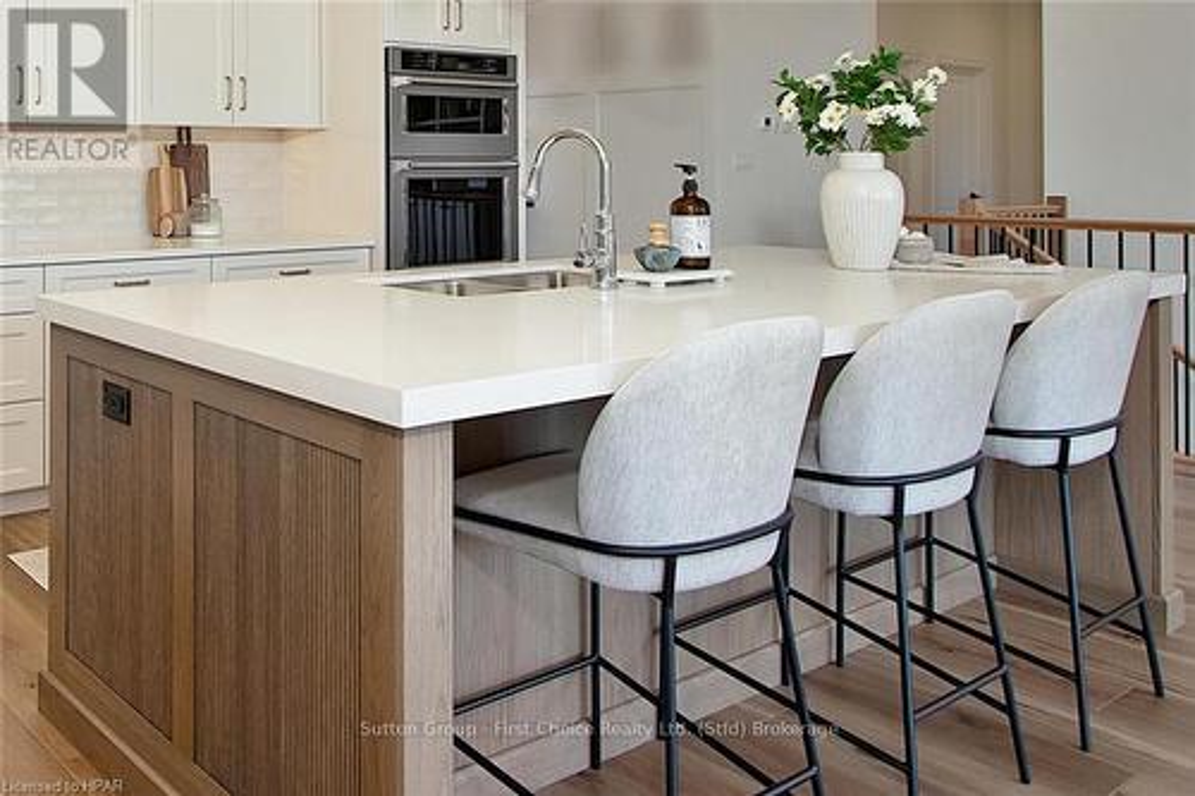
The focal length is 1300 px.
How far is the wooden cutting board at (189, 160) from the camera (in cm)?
524.0
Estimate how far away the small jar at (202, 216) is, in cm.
517.2
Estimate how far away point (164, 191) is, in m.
5.145
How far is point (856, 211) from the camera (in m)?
3.479
